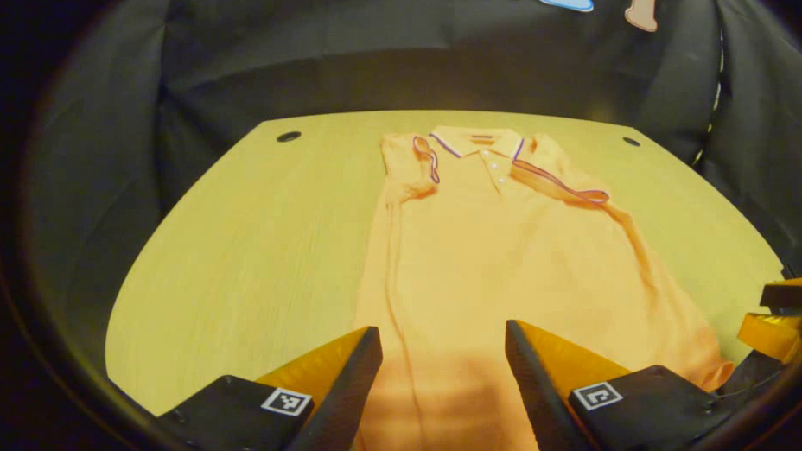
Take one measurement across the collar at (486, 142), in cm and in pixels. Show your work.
Real span ~ 16.1 cm
Edges: (438, 141), (522, 144)
Span in the image = sqrt((522 - 438)**2 + (144 - 141)**2) = 84 px
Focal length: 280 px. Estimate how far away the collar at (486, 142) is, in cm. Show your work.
Depth = focal length * real span / span in the image = 280 * 16.1 / 84 = 53.7 cm
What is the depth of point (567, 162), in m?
0.44
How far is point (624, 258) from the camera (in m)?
0.27
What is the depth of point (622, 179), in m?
0.44
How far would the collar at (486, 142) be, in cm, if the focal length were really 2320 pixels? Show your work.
Depth = focal length * real span / span in the image = 2320 * 16.1 / 84 = 444.7 cm
